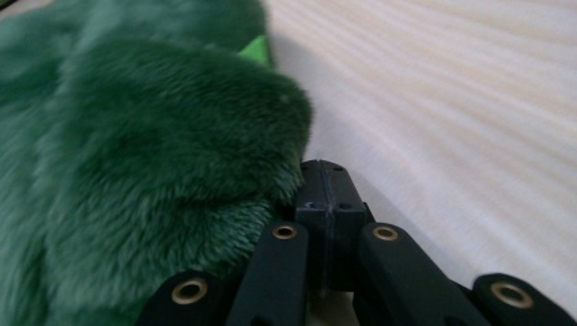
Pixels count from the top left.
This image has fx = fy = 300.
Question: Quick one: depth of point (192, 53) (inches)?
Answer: Roughly 3.1 inches from the viewpoint.

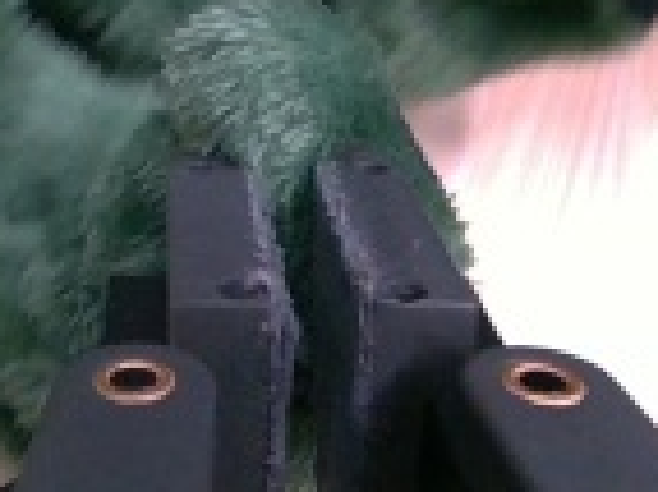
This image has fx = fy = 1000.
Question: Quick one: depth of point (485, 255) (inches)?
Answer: Roughly 8.6 inches from the viewpoint.

